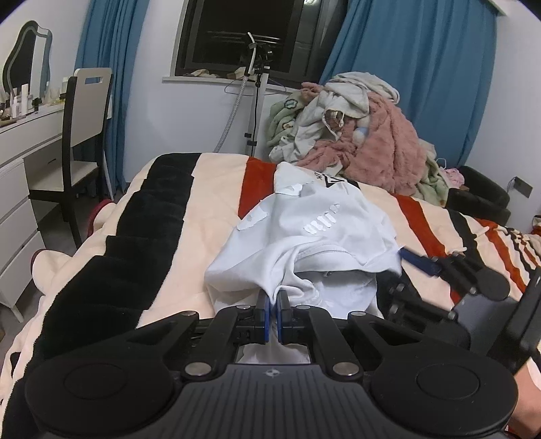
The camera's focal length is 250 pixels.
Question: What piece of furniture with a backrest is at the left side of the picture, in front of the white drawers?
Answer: A chair

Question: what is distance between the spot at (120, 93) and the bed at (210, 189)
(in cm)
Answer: 150.6

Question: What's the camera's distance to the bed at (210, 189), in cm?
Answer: 45.6

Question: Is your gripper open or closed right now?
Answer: Closed, or nearly so

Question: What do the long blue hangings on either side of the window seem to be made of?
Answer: They seem to be made of fabric.

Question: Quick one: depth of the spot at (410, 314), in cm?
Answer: 20.2

